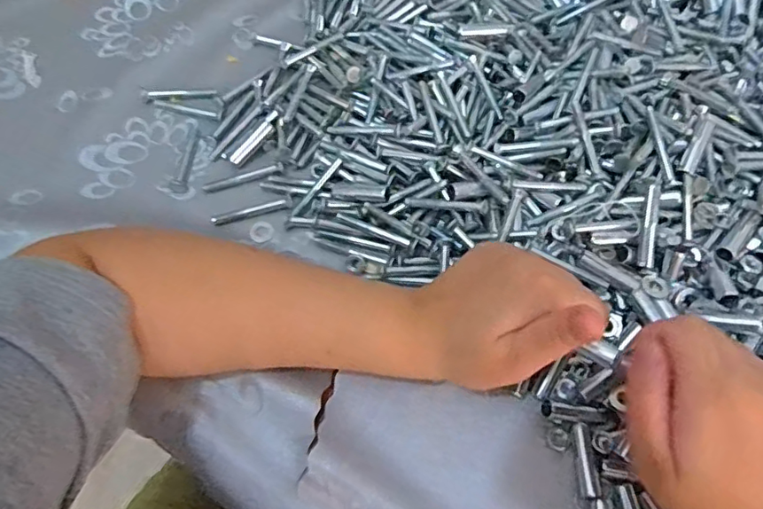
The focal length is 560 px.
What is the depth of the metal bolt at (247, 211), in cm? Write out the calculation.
Endpoints: (211, 223), (292, 201)
Actual span ≈ 5.7 cm
Apparent span = √((292 − 211)² + (223 − 201)²) = 84 px
Depth = focal length × actual span ÷ apparent span = 560 × 5.7 ÷ 84 = 38.0 cm
